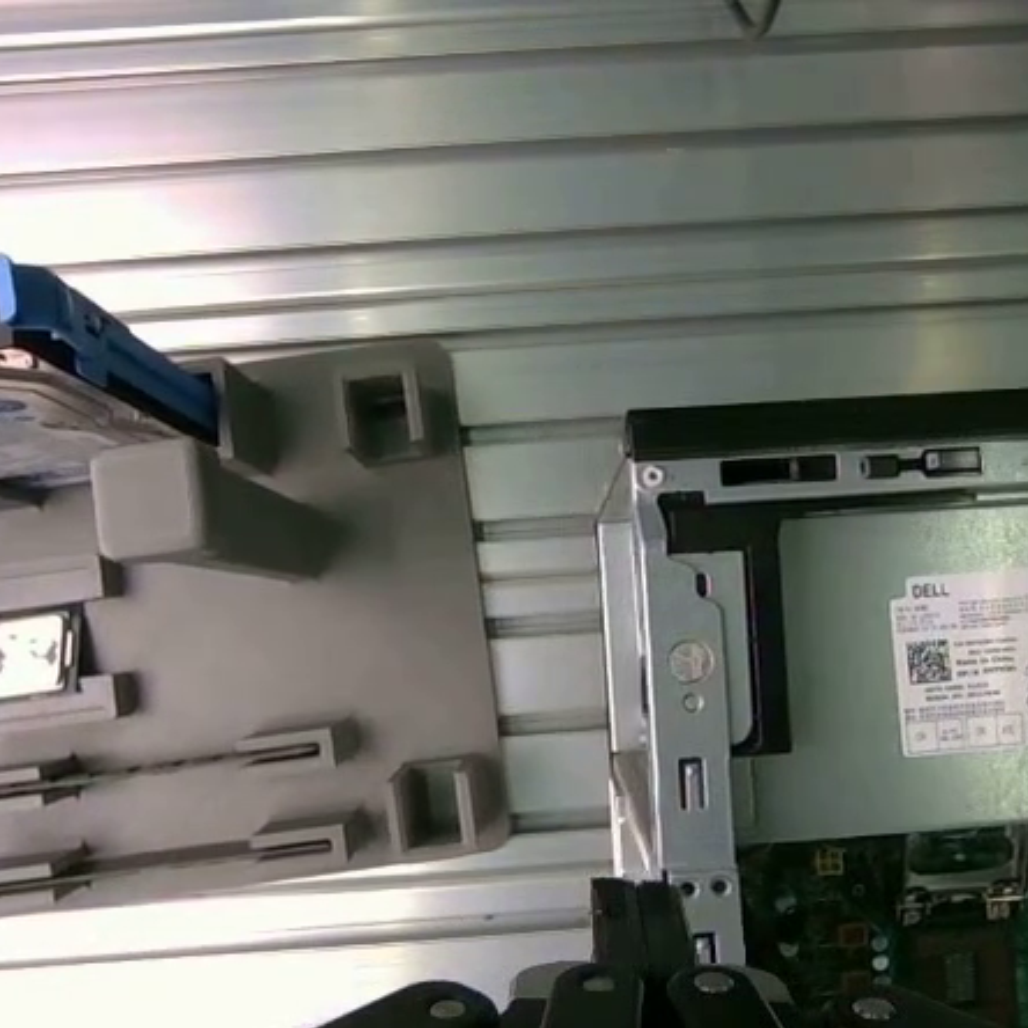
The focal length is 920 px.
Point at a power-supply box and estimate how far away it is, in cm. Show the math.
Position in the image: (1015, 661)
Edges: (988, 502), (1013, 821)
Apparent span = sqrt((1013 - 988)^2 + (821 - 502)^2) = 320 px
Physical span ≈ 7.6 cm
Depth = focal length * physical span / apparent span = 920 * 7.6 / 320 = 21.9 cm
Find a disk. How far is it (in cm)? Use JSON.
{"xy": [8, 394], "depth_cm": 24.7}
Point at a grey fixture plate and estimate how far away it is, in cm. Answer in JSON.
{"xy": [299, 603], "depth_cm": 36.6}
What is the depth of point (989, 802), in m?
0.216
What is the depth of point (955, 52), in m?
0.387
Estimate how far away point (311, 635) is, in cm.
36.6
